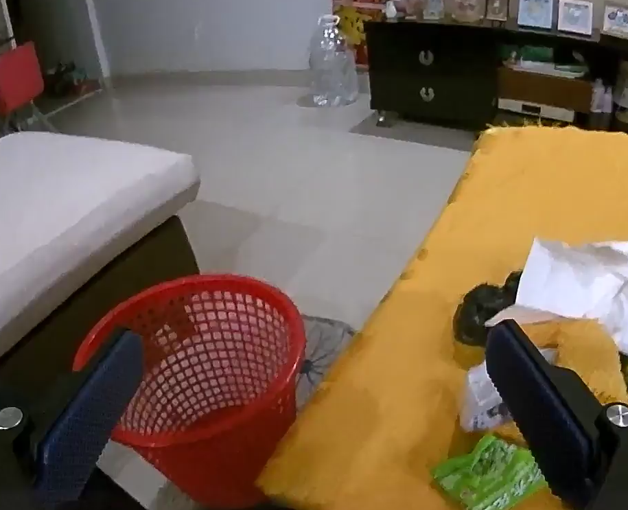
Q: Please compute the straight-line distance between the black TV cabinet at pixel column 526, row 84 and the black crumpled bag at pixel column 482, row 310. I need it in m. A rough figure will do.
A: 1.30m
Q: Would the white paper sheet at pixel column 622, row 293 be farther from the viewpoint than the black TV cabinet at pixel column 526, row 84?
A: no
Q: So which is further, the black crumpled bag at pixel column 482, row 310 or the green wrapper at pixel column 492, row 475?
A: the black crumpled bag
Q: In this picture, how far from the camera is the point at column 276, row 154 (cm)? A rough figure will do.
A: 160cm
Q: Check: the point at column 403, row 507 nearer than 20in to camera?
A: yes
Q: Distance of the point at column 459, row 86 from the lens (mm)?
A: 1374mm
